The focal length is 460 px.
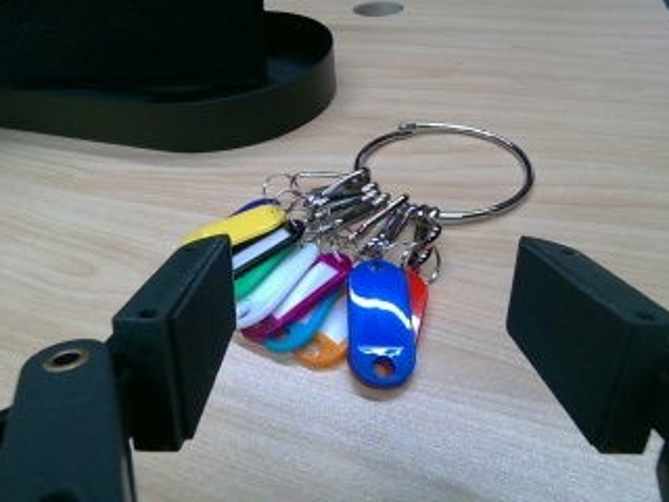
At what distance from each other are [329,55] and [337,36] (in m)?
0.134

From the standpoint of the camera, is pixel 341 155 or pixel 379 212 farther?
pixel 341 155

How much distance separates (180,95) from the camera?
12.20 inches

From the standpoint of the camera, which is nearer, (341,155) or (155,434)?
(155,434)

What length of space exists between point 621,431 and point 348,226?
0.130 metres

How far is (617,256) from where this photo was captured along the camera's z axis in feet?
0.587

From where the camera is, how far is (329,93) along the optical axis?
11.36 inches

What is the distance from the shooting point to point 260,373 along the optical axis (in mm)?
152

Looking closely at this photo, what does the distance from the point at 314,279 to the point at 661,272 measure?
13.1cm

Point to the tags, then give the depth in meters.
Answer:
(343, 272), 0.164 meters

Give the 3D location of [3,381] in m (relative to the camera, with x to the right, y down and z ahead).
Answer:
(-0.115, 0.046, 0.157)

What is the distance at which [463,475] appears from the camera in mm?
124

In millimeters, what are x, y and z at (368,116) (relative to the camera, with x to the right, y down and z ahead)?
(21, -83, 281)

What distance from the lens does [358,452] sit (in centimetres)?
13.0

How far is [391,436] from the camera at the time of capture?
133 millimetres

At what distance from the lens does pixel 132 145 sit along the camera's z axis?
0.894 ft

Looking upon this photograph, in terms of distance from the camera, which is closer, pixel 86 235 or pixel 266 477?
pixel 266 477

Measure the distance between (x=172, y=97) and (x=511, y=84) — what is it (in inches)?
8.95
